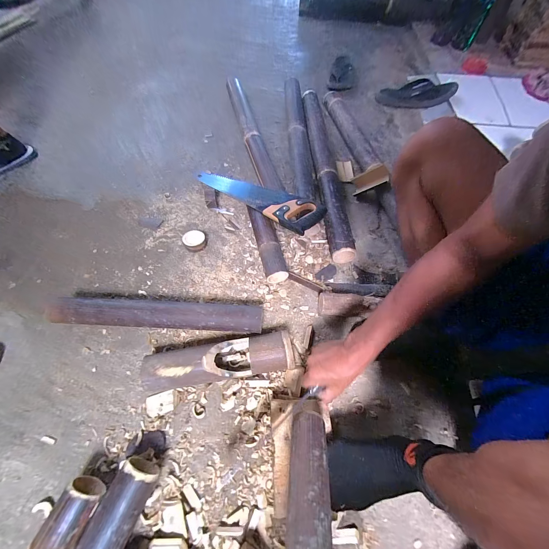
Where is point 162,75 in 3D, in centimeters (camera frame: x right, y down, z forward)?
(-52.8, -94.0, 115.9)

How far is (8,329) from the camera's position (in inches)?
22.22

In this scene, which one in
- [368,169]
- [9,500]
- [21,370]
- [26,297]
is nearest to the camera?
[9,500]

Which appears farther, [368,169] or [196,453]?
[368,169]

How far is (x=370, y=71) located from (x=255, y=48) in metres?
0.560

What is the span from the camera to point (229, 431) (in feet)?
1.617

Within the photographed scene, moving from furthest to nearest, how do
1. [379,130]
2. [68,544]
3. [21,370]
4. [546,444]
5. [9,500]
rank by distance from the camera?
[379,130], [21,370], [9,500], [68,544], [546,444]

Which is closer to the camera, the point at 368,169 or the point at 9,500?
the point at 9,500

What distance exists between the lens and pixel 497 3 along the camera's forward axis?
1.032m

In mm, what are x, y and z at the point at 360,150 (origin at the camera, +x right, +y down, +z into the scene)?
(297, -428, 843)

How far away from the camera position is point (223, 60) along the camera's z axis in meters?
1.106

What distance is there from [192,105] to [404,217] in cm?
99.5

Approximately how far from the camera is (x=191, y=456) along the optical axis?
0.471 m

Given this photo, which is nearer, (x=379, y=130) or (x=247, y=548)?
(x=247, y=548)

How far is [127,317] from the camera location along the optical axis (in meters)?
0.540

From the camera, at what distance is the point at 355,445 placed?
0.426m

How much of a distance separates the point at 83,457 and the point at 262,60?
1.530 m

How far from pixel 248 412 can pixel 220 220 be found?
0.525 m

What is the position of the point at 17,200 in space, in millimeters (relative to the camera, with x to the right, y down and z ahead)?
(-797, -228, 759)

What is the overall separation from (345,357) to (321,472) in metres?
0.166

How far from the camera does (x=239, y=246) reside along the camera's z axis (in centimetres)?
70.8

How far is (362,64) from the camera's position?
45.48 inches

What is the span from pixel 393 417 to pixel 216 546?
392 millimetres
